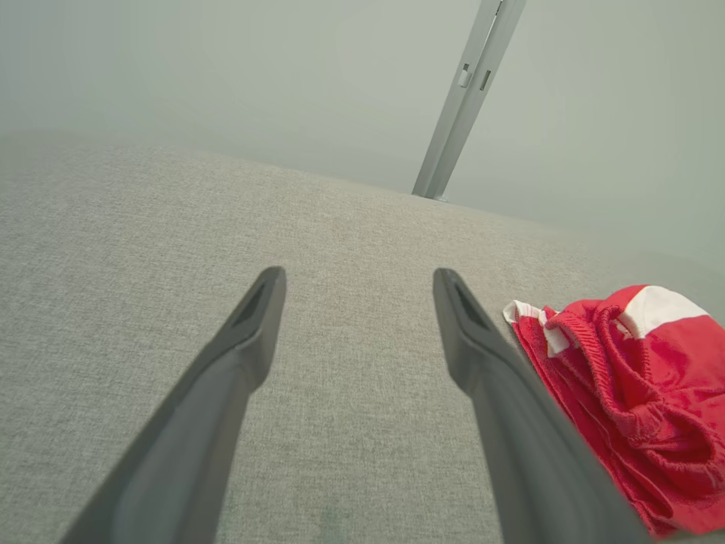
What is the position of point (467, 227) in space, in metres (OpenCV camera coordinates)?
(0.112, -0.047, 0.395)

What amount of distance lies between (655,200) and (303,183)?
31.40 inches

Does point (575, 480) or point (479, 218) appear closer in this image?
point (575, 480)

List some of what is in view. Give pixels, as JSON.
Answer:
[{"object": "garment", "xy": [656, 394]}]

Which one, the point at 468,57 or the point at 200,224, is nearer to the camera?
the point at 200,224

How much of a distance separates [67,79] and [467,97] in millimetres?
691

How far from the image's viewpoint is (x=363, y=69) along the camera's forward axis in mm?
611

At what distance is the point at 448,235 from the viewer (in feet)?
1.199

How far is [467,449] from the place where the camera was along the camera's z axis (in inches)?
7.60

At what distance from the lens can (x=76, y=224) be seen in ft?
0.778

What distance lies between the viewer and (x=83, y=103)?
1.967ft

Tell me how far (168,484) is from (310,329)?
6.56 inches

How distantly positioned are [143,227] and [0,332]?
107mm

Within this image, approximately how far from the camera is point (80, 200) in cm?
25.7

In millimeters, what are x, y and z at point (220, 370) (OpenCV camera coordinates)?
(-28, 19, 72)

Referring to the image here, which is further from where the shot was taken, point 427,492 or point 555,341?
point 555,341

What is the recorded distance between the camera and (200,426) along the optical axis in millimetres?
63

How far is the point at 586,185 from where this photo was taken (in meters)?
0.763
